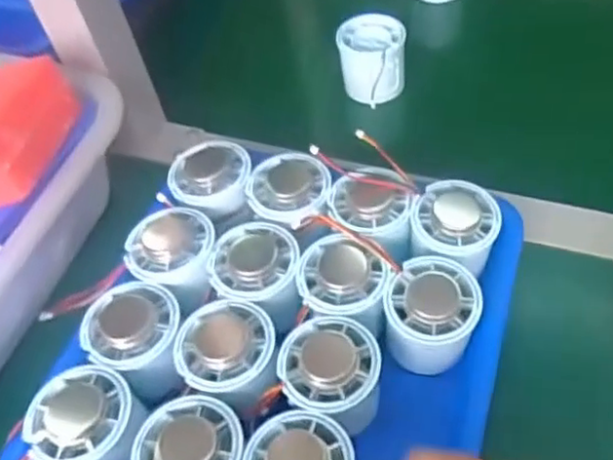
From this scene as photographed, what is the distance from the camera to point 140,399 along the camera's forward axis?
0.411m

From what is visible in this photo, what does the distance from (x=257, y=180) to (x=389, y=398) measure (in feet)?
0.534

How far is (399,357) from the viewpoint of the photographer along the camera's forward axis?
15.89 inches

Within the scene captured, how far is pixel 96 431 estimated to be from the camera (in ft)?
1.176

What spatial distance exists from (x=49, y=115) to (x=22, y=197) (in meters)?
0.059

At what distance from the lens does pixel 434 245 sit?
15.72 inches

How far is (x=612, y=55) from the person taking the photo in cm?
67.6

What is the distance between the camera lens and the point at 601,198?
743 millimetres

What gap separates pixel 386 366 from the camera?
0.410 meters

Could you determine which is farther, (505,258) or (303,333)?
(505,258)

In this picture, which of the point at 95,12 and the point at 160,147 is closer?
the point at 95,12

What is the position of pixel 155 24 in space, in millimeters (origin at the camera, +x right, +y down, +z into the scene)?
(-145, -198, 662)

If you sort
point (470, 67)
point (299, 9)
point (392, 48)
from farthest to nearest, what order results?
point (299, 9) > point (470, 67) > point (392, 48)

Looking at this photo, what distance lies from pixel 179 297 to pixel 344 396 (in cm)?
11.8

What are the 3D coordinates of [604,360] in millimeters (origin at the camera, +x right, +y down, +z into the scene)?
(184, 81, 396)

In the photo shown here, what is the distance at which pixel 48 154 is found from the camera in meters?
0.424

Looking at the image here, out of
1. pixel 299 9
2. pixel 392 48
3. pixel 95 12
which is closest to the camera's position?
pixel 95 12

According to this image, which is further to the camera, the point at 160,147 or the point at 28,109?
the point at 160,147

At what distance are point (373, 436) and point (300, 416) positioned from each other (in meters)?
0.062

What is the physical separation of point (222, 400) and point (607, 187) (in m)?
0.557

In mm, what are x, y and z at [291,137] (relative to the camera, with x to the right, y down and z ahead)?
(-18, -117, 854)

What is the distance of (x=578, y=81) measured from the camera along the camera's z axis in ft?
2.299

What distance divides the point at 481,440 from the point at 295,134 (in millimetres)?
563
